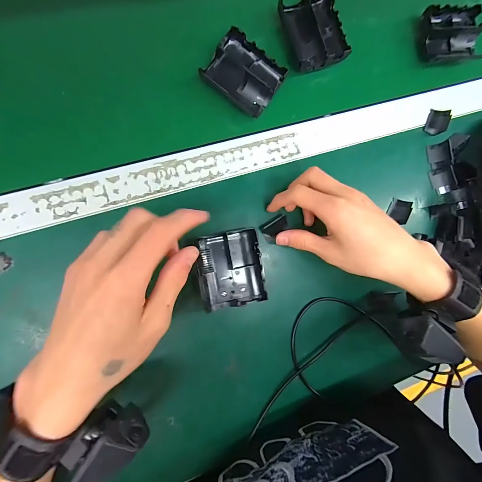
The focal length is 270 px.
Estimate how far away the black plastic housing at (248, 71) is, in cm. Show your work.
Opposite edges: (215, 50), (272, 98)
Actual span ≈ 8.4 cm
Apparent span = √((272 - 215)² + (98 - 50)²) = 75 px
Distance from the camera = focal length × actual span / apparent span = 270 × 8.4 / 75 = 30.2 cm
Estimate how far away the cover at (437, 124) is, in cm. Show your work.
Opposite edges: (423, 130), (451, 110)
Actual span ≈ 4.5 cm
Apparent span = √((451 - 423)² + (130 - 110)²) = 34 px
Distance from the camera = focal length × actual span / apparent span = 270 × 4.5 / 34 = 35.7 cm
